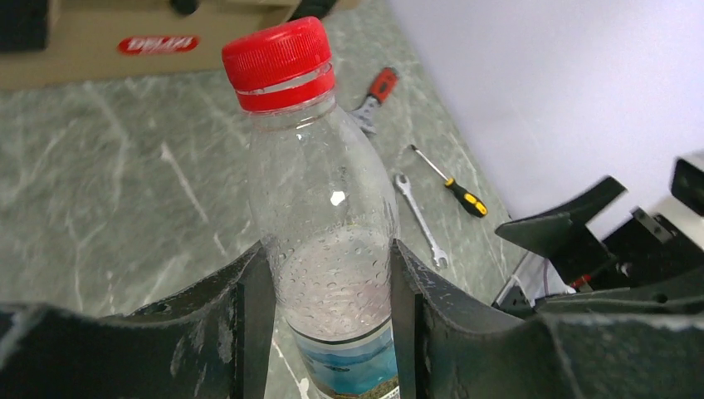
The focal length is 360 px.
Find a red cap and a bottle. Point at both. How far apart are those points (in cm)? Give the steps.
Red cap: pixel (277, 54), depth ≈ 10.0 cm
Bottle: pixel (324, 208), depth ≈ 12.0 cm
Offset in the image plane ≈ 4.5 cm
Depth offset = 12.0 − 10.0 = 2.0 cm
Distance = √(offset in the image plane² + depth offset²) = √(4.5² + 2.0²) = 4.9 cm
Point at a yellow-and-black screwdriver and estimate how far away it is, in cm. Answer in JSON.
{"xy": [472, 204], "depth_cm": 67.0}
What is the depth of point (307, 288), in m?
0.129
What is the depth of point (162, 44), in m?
0.352
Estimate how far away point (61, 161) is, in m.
0.322
